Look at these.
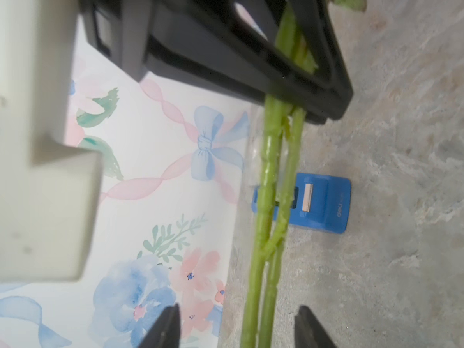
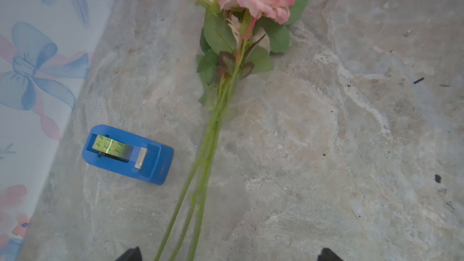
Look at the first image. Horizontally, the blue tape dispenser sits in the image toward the right.
